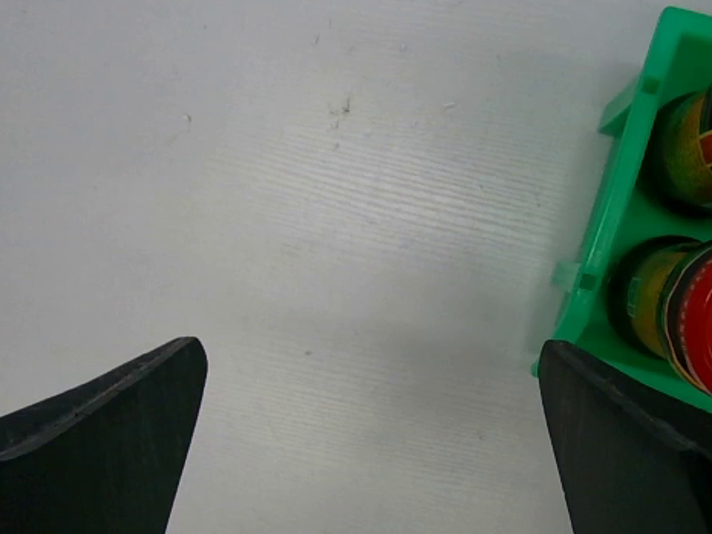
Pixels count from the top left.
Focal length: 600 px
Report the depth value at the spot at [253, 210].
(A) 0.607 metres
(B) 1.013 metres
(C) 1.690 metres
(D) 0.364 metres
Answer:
D
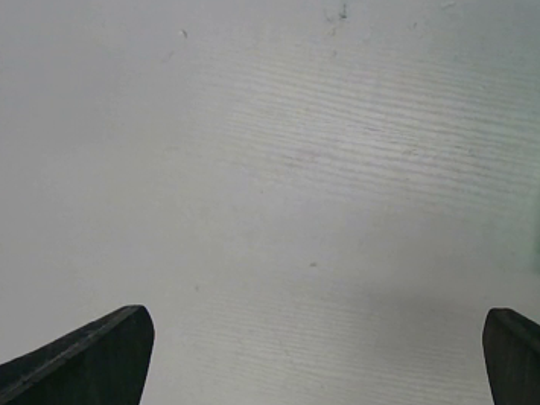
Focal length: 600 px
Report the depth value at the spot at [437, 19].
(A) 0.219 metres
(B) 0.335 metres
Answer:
B
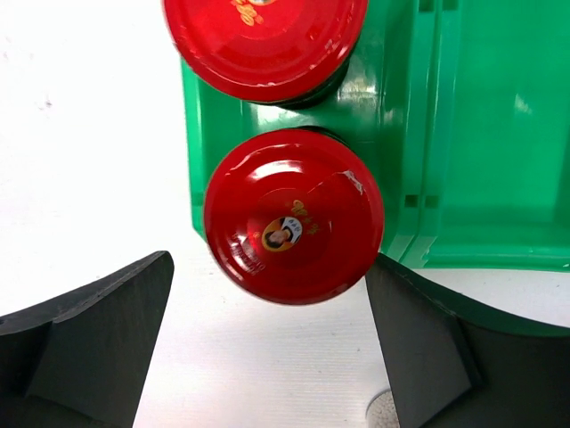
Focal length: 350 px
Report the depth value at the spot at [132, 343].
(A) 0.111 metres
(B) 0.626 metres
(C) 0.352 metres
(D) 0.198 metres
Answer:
A
